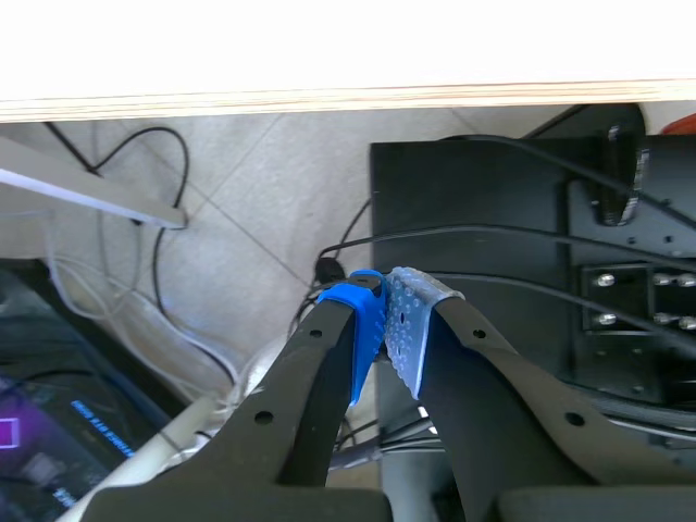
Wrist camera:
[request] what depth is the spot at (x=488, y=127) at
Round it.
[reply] Approximately 33 in.
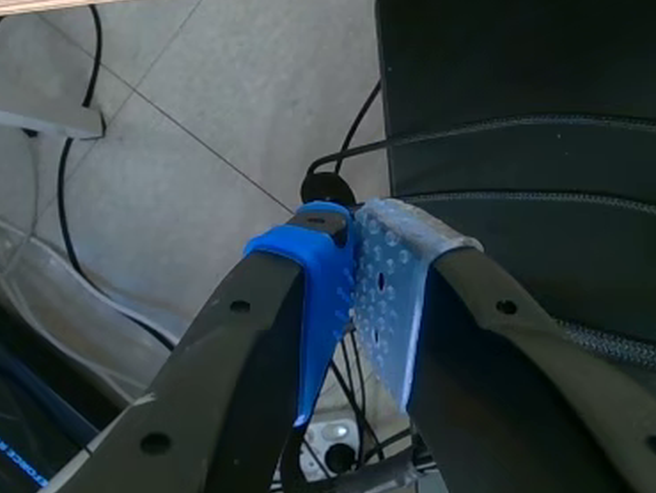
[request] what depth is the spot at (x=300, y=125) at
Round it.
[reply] Approximately 34 in.
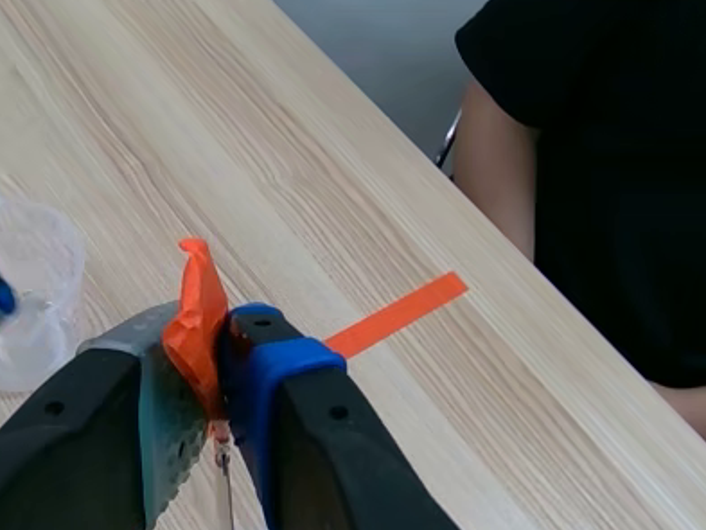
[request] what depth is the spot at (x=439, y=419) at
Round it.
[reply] Approximately 18 in.
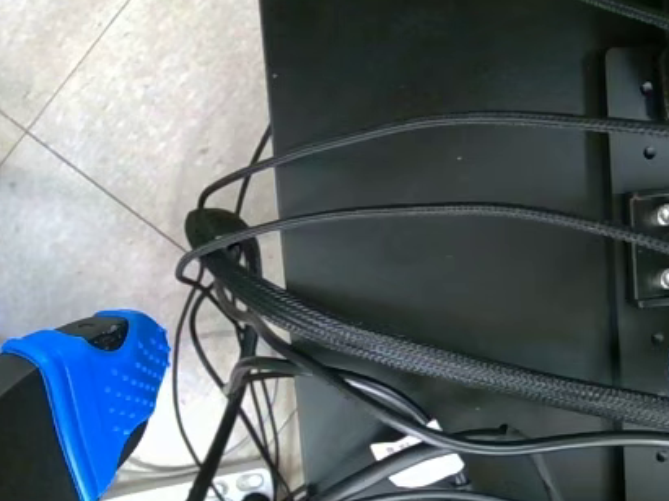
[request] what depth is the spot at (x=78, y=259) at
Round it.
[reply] Approximately 31 in.
